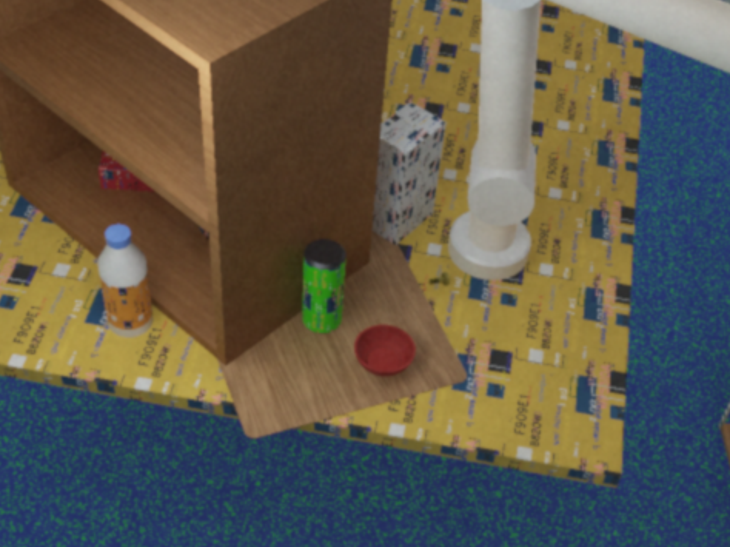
<question>What's the spatial distance between the can at (324,285) and the bottle at (125,284)? [feet] Leave out the unit.</question>
<answer>0.8</answer>
<question>Compute the norm of the vector from the spot at (644,304) to the spot at (73,204). [feet] Leave out the unit.</question>
<answer>5.4</answer>
<question>dist the box at (407,171) to the spot at (473,211)? [feet] Leave out the unit.</question>
<answer>0.3</answer>
